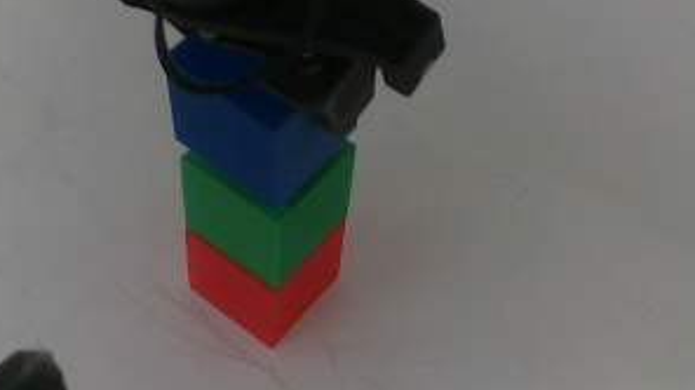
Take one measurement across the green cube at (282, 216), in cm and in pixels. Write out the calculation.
Physical size ≈ 6.6 cm
Endpoints: (186, 224), (345, 212)
Size in pixels = √((345 - 186)² + (224 - 212)²) = 159 px
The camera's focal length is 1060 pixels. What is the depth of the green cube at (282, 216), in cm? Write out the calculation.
Distance from the camera = focal length · physical size / size in pixels = 1060 · 6.6 / 159 = 44.0 cm
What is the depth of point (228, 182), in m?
0.40
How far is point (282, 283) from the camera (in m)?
0.43
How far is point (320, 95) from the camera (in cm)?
32.7
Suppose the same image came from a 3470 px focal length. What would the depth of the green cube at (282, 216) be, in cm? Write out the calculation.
Distance from the camera = focal length · physical size / size in pixels = 3470 · 6.6 / 159 = 144.0 cm
